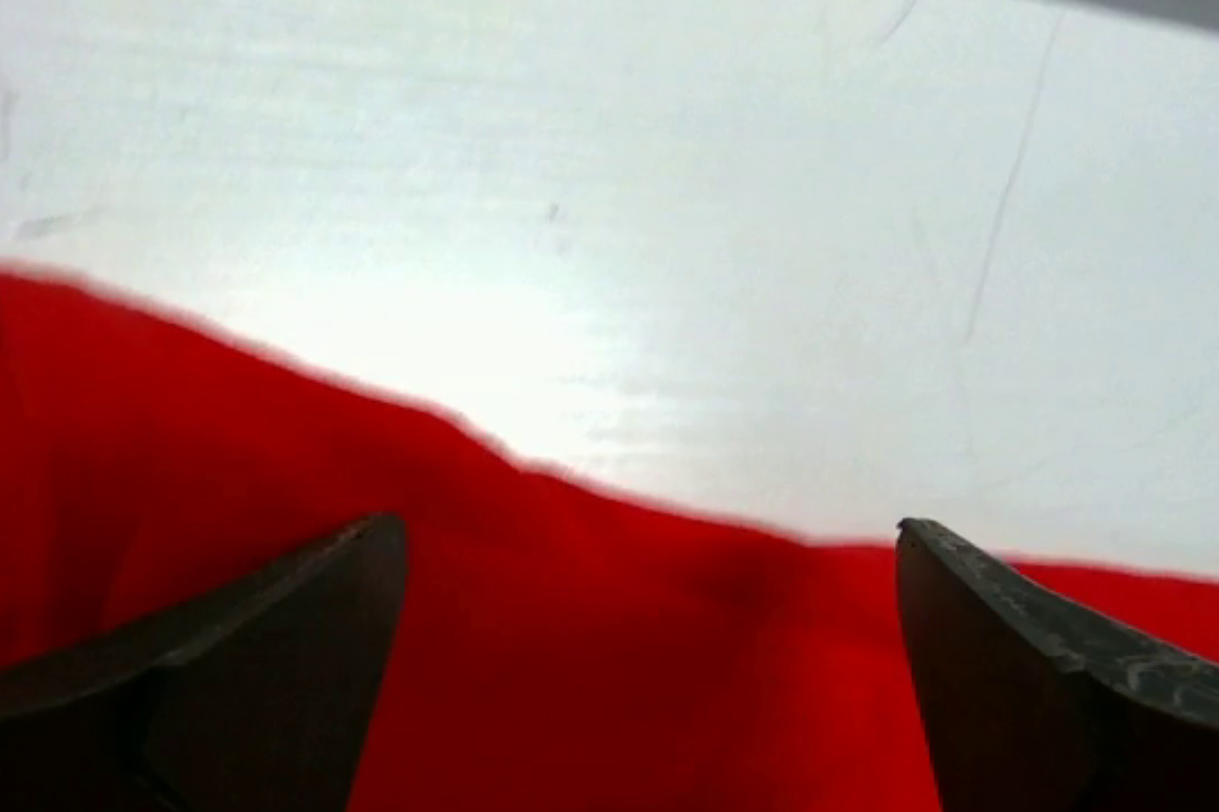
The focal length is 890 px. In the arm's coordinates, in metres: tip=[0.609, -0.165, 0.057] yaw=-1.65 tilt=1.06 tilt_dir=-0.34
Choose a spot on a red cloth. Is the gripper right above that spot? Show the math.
Red cloth: pixel (650, 792)
Where the gripper would land: (591, 539)
Offset right in the image ~ 0.012 m
Offset up in the image ~ -0.048 m
Image right, in the arm's axes = (cos(yaw), sin(yaw)) = (cos(-1.65), sin(-1.65)) = (-0.079, -0.997)
Image up, in the arm's axes = (-sin(yaw), cos(yaw)) = (0.997, -0.079)
Move = offset right * image right + offset up * image up = 0.012 * (-0.079, -0.997) + (-0.048) * (0.997, -0.079) = (-0.049, -0.008) m
Target = tip + move = (0.609, -0.165) + (-0.049, -0.008) = (0.560, -0.173) m
Distance to move = sqrt((-0.049)**2 + (-0.008)**2) = 0.050 m
Lined up (within 0.02 m)? 0.050 >= 0.02, so no
